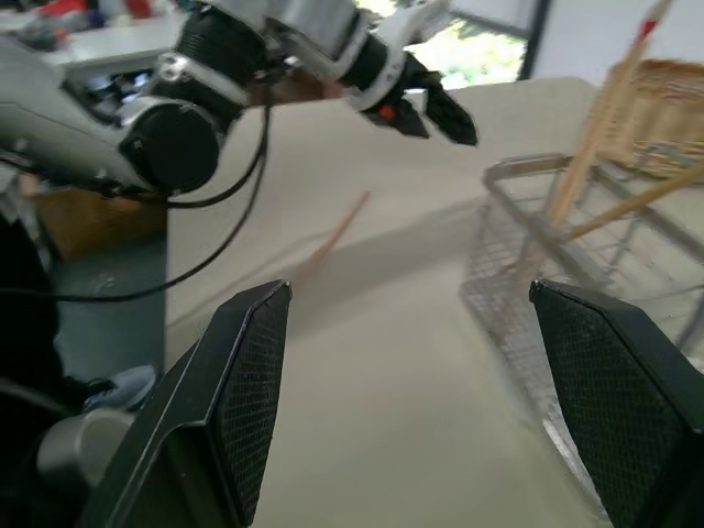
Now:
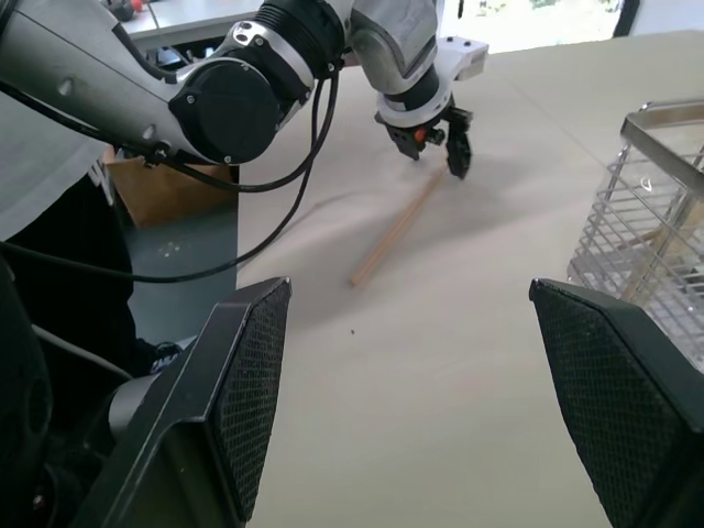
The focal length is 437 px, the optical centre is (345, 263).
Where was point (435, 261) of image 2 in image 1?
[351, 288]
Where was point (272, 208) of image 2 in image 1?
[202, 243]
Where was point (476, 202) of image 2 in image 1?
[390, 234]
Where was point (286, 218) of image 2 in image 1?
[215, 252]
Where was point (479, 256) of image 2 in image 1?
[390, 283]
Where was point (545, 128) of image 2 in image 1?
[451, 165]
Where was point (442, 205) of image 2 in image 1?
[359, 237]
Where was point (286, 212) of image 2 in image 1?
[215, 247]
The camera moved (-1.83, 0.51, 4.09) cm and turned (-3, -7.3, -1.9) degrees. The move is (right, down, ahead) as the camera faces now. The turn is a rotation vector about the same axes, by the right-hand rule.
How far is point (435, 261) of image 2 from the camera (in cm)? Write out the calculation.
Match in image 1: (351, 288)
Lens distortion: small
Without the rotation = (351, 288) rotated by (3, 7.3, 1.9) degrees = (407, 266)
Shift in x = 407 - 435 = -28 px
Pixels from centre = 407 - 345 = 62 px
Depth = (focal length * move right - pixels from centre * move ahead) / shift = (437 * (-1.83) - 62 * 4.09) / (-28) = (-799.71 - 253.58) / (-28) = -1053.29 / (-28) = 37.6 cm
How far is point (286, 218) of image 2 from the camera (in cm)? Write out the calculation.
Match in image 1: (215, 252)
Lens distortion: small
Without the rotation = (215, 252) rotated by (3, 7.3, 1.9) degrees = (274, 226)
Shift in x = 274 - 286 = -12 px
Pixels from centre = 274 - 345 = -71 px
Depth = (focal length * move right - pixels from centre * move ahead) / shift = (437 * (-1.83) - (-71) * 4.09) / (-12) = (-799.71 - (-290.39)) / (-12) = -509.32 / (-12) = 42.4 cm
